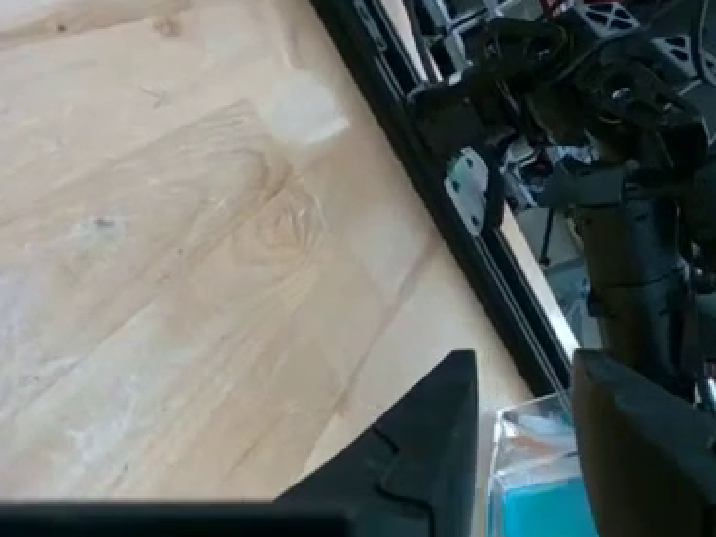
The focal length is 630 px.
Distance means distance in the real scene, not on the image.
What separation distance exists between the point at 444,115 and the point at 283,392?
0.245 meters

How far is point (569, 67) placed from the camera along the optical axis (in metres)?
0.369

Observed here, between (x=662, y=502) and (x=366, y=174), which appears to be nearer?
(x=662, y=502)

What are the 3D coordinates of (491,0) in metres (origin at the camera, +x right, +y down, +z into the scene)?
(0.425, -0.854, 1.965)

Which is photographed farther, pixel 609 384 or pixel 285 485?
pixel 285 485

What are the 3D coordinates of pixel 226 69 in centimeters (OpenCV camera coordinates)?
(-6.3, -9.8, 32.5)

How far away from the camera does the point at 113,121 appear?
255 millimetres

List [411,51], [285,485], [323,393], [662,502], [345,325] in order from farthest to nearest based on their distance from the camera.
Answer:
[411,51] → [345,325] → [323,393] → [285,485] → [662,502]

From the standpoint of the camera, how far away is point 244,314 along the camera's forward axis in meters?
0.275

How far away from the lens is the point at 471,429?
83mm

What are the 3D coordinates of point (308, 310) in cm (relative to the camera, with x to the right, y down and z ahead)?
(-2.3, 2.0, 31.2)

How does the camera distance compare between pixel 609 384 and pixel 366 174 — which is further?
pixel 366 174

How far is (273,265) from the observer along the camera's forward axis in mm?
302

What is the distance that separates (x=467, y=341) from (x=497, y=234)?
11.3 cm

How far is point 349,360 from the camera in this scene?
32.5 centimetres

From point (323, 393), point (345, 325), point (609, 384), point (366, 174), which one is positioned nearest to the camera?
point (609, 384)

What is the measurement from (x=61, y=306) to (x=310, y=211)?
0.152 m

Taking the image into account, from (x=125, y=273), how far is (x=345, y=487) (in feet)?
0.626

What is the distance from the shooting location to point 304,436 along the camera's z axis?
27.9cm

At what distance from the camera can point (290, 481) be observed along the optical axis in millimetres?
264

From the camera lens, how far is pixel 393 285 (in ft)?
1.279

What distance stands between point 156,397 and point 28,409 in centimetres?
4.2

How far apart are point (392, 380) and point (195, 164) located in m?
0.153
